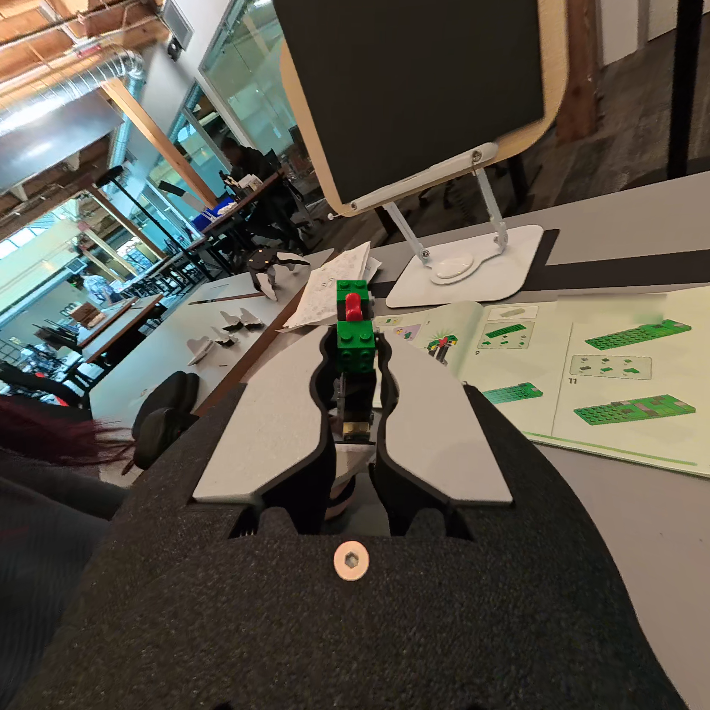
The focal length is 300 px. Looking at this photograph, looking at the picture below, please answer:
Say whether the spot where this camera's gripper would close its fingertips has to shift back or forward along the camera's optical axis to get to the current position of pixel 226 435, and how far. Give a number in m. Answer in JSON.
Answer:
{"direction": "back", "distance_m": 0.067}

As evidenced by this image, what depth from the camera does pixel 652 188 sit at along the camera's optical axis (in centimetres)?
37.8

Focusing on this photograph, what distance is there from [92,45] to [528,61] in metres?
5.963

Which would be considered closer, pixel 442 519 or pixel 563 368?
pixel 442 519

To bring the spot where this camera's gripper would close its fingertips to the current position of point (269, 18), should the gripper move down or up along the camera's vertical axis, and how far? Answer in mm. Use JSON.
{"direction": "up", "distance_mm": 4188}

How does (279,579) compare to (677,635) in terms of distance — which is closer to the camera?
(279,579)

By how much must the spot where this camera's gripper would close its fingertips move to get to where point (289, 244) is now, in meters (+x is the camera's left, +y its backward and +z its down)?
(0.911, -4.012, -1.535)

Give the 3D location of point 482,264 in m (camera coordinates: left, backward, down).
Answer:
(-0.197, -0.459, -0.139)

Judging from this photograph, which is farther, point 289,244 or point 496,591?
point 289,244

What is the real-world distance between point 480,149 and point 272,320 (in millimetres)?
538

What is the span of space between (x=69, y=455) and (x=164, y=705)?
0.376 metres

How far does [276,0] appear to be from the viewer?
14.70 inches

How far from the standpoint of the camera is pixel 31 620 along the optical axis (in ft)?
0.631

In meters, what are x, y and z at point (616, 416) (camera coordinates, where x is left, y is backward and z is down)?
(-0.208, -0.237, 0.049)

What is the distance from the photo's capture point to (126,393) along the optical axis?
39.33 inches

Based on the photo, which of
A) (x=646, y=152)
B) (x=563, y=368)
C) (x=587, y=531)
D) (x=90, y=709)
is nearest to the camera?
(x=90, y=709)

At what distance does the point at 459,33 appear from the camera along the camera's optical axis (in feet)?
0.923

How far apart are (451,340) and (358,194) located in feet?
0.868

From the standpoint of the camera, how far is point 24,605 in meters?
0.195

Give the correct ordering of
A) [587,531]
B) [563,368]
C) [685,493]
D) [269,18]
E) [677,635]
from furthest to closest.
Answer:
1. [269,18]
2. [563,368]
3. [685,493]
4. [677,635]
5. [587,531]

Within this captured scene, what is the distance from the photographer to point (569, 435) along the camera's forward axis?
24.6cm

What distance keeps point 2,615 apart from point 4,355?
6.784 metres

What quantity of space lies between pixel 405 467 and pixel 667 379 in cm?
28.8

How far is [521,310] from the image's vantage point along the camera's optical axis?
1.178 ft

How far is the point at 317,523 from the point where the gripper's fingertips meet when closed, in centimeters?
11.8

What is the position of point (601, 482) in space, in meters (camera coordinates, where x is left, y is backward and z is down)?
(-0.180, -0.218, 0.093)

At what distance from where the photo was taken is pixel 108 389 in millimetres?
1208
